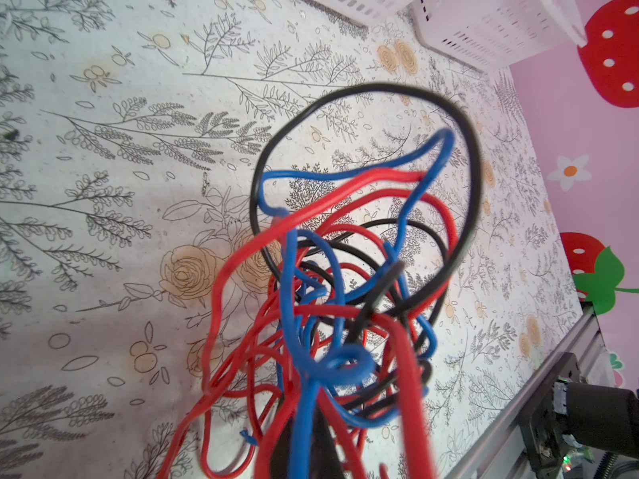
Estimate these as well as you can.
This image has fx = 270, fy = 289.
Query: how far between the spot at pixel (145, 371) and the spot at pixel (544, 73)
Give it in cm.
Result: 77.8 centimeters
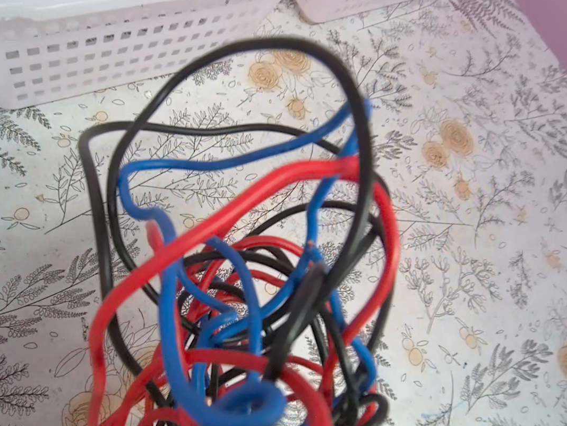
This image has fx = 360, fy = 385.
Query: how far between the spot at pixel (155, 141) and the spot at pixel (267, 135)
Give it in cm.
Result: 9.3 centimeters
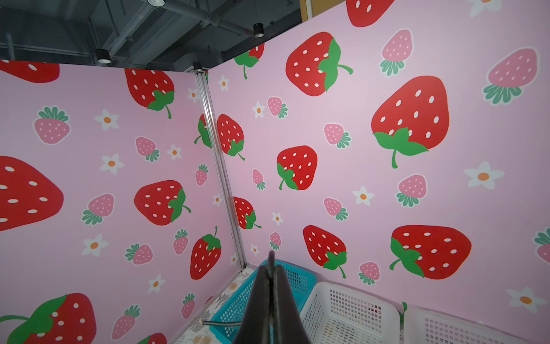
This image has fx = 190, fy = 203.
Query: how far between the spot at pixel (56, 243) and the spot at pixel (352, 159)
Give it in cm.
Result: 89.4 centimeters
